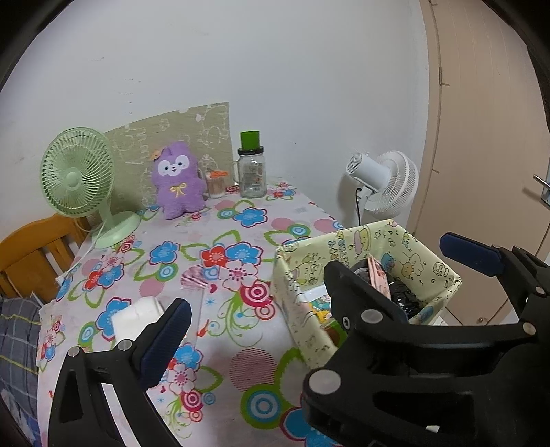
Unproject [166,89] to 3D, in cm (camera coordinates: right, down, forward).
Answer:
(-32.7, -44.4, 44.0)

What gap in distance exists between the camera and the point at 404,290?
253mm

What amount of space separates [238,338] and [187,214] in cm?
39.9

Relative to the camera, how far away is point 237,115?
57.8 cm

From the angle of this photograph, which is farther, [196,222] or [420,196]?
[420,196]

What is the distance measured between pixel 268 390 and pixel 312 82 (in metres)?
0.845

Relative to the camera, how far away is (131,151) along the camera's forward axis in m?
0.494

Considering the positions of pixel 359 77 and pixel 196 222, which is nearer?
pixel 196 222

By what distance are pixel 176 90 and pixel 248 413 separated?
29.23 inches

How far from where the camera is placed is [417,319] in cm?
15.5

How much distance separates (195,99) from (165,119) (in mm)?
108

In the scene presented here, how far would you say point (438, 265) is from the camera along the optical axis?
0.218 m

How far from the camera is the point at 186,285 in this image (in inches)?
13.16

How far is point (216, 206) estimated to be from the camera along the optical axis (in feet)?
1.859

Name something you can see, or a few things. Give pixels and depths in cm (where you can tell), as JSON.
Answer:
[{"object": "wooden headboard", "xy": [31, 254]}, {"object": "flowered table", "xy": [241, 237], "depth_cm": 44.5}, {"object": "white folded cloth", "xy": [138, 316], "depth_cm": 24.5}, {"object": "purple plush toy", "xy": [179, 179], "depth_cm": 50.5}, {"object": "door", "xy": [481, 138]}, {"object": "white fan", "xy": [388, 186], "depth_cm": 69.2}]

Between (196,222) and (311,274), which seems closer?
(311,274)

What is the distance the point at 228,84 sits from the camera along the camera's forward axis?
50.7cm

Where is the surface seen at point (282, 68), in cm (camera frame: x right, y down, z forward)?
(1.8, -57.1, 53.0)
